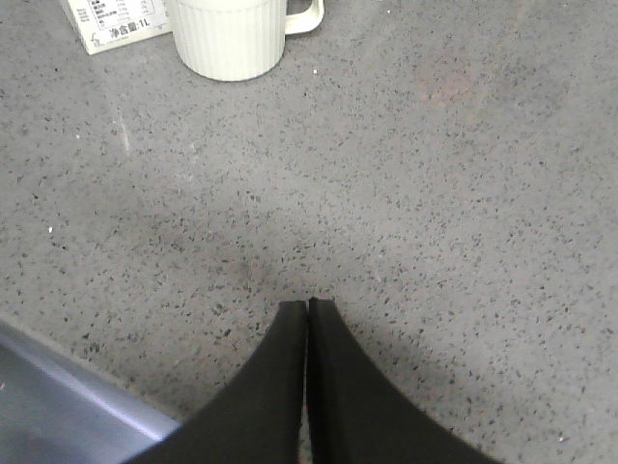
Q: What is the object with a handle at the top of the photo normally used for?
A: Holding drinks
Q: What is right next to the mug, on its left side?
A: A white carton or box with printed text is next to the mug on its left.
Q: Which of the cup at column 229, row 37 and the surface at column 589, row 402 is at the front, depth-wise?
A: the surface at column 589, row 402
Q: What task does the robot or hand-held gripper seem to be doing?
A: Possibly reaching toward items on a countertop
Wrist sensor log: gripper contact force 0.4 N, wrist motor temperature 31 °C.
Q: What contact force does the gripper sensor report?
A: The gripper sensor reports a contact force of 0.4 N.
